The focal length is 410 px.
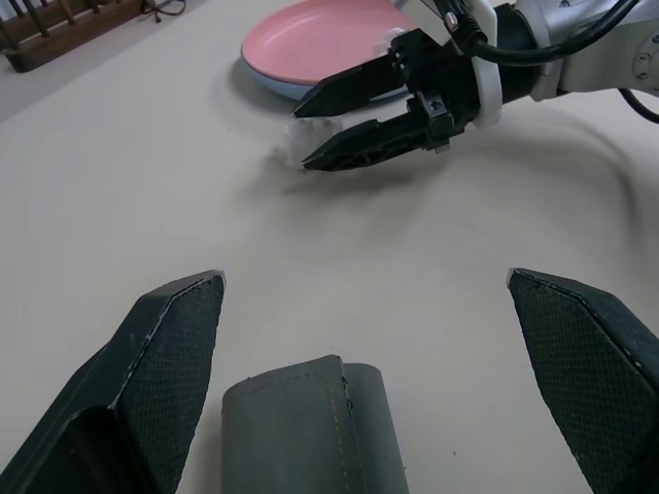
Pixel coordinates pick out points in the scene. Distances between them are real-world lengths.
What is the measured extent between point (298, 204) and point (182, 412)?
0.650ft

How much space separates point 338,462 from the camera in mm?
130

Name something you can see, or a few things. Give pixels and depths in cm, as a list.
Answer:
- light blue plate [270, 83]: 33.6 cm

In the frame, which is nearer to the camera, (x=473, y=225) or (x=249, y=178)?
(x=473, y=225)

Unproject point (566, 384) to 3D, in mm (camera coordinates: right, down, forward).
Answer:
(46, 26, 78)

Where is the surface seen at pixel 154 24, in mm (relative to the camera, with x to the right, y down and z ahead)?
(-230, -297, 528)

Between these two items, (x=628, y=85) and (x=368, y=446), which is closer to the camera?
(x=368, y=446)

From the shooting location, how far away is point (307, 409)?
142mm

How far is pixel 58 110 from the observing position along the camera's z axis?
15.38 inches

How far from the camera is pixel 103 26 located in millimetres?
522

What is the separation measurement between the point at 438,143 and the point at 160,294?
197 millimetres

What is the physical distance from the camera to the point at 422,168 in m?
0.277

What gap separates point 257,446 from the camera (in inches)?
5.42

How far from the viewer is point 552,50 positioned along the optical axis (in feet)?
0.532

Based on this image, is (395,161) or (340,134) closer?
(340,134)

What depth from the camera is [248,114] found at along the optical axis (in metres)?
0.345

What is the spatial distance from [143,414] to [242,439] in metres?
0.091

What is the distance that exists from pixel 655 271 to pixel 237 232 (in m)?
0.229
